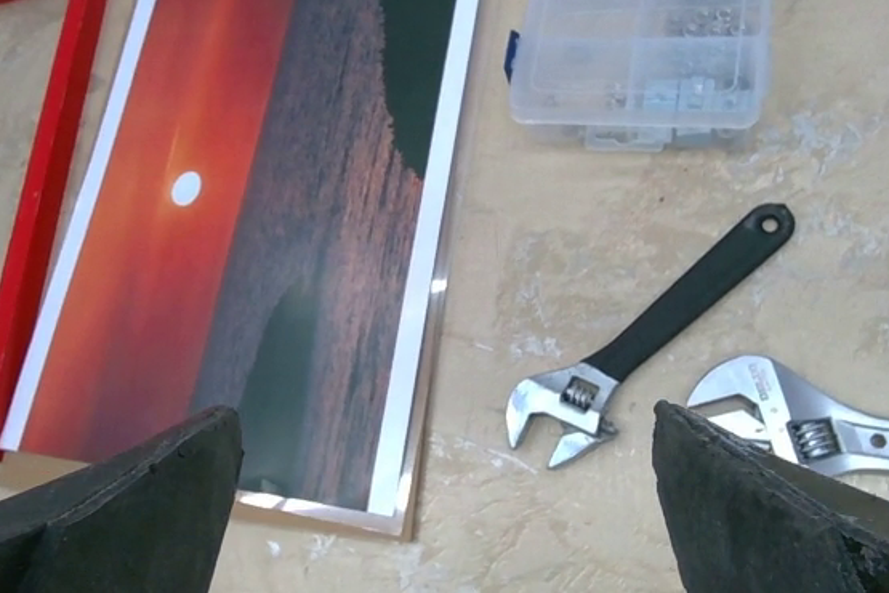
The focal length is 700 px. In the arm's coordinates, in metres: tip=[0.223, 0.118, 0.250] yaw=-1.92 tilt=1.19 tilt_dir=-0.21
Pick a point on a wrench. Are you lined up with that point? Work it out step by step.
Wrench: pixel (567, 391)
Where the gripper would land if lowered vertically: (595, 504)
Offset right in the image ≈ -0.009 m
Offset up in the image ≈ 0.056 m
Image right, in the arm's axes = (cos(yaw), sin(yaw)) = (cos(-1.92), sin(-1.92)) = (-0.342, -0.940)
Image up, in the arm's axes = (-sin(yaw), cos(yaw)) = (0.940, -0.342)
Move = offset right * image right + offset up * image up = -0.009 * (-0.342, -0.940) + 0.056 * (0.940, -0.342) = (0.056, -0.011) m
Goal = tip + move = (0.223, 0.118) + (0.056, -0.011) = (0.279, 0.107) m
Length of the move = sqrt(0.056^2 + (-0.011)^2) = 0.057 m
Lined up (within 0.02 m)? 0.057 >= 0.02, so no
